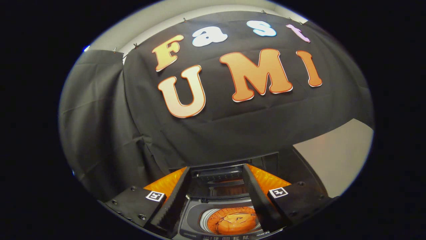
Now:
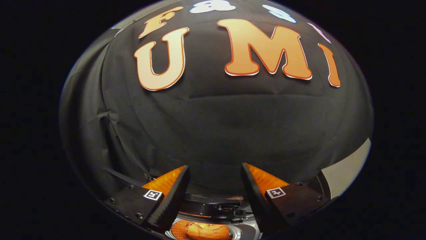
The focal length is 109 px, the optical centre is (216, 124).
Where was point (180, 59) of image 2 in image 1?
[201, 94]
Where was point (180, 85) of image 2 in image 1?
[204, 112]
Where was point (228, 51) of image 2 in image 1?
[232, 84]
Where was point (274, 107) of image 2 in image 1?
[269, 117]
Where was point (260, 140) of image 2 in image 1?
[266, 141]
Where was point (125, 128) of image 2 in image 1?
[157, 148]
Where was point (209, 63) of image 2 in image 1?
[221, 95]
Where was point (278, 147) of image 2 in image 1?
[280, 144]
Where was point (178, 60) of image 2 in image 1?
[199, 95]
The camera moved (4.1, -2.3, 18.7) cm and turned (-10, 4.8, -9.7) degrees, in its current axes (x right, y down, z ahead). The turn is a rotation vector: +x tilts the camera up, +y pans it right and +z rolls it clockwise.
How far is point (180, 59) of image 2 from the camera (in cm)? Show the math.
Same point in image 1: (201, 94)
Lens distortion: too large to triangulate
Depth by eye ~ 31.2 cm
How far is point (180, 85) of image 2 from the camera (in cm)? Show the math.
Same point in image 1: (204, 112)
Lens distortion: too large to triangulate
Depth by eye ~ 35.8 cm
